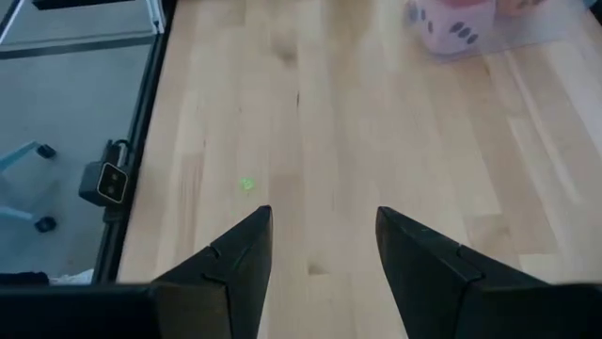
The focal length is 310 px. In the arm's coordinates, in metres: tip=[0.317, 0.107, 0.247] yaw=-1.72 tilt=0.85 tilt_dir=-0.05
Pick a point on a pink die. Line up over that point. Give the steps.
Pink die: pixel (452, 26)
Where the gripper would land: (336, 291)
Gap right in the image ≈ 0.182 m
Gap up in the image ≈ 0.336 m
Image right, in the arm's axes = (cos(yaw), sin(yaw)) = (cos(-1.72), sin(-1.72)) = (-0.149, -0.989)
Image up, in the arm's axes = (-sin(yaw), cos(yaw)) = (0.989, -0.149)
Move = gap right × image right + gap up × image up = 0.182 × (-0.149, -0.989) + 0.336 × (0.989, -0.149) = (0.305, -0.230) m
Goal = tip + move = (0.317, 0.107) + (0.305, -0.230) = (0.622, -0.123) m
Distance to move = √(0.305² + (-0.230)²) = 0.382 m
Lined up before moving (within 0.02 m)? 0.382 ≥ 0.02, so no
